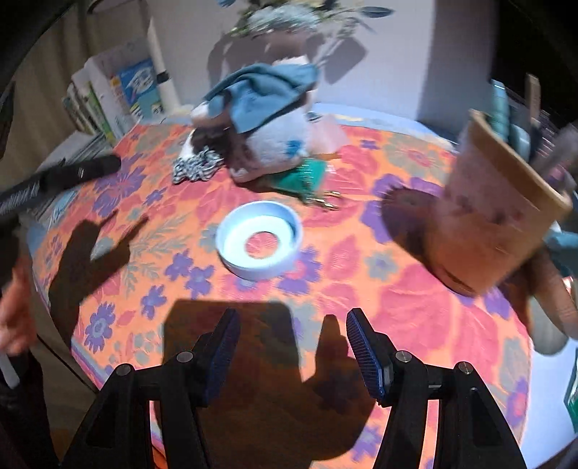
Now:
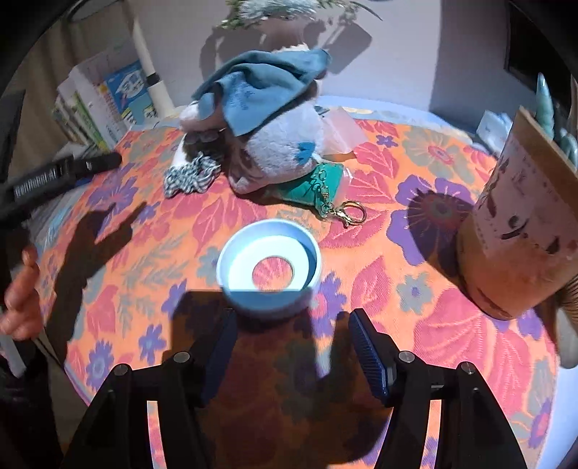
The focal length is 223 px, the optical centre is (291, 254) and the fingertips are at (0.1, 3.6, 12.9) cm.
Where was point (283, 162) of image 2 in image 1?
[275, 155]
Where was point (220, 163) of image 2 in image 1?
[223, 157]
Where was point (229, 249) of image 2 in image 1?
[227, 224]
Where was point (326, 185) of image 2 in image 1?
[311, 176]
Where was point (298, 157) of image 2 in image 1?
[288, 152]
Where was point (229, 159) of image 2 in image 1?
[231, 153]
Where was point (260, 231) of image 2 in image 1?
[254, 210]
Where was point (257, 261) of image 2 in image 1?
[250, 235]
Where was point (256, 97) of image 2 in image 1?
[258, 103]
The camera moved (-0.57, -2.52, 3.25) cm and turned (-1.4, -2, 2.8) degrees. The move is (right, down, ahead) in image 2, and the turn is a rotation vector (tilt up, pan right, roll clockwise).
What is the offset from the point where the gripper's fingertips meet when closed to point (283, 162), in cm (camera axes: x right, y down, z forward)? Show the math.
Match in image 1: (275, 155)
Lens distortion: too large to triangulate
Estimated depth ≈ 13.8 cm
Right of the camera ≈ -0.6 cm
Down from the camera ≈ -6.1 cm
From the fingertips = (right, down, depth) - fingertips = (-0.6, -6.1, 13.8) - (0.1, 3.6, 12.9) = (-0.7, -9.7, 0.9) cm
Would the fingertips close on that exact spot? no
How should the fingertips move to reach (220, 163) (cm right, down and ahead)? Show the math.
Match in image 1: (223, 157)
Lens distortion: too large to triangulate
Estimated depth ≈ 22.4 cm
Right of the camera ≈ -7.9 cm
Down from the camera ≈ -10.1 cm
From the fingertips = (right, down, depth) - fingertips = (-7.9, -10.1, 22.4) - (0.1, 3.6, 12.9) = (-8.0, -13.7, 9.5) cm
Would the fingertips close on that exact spot? no
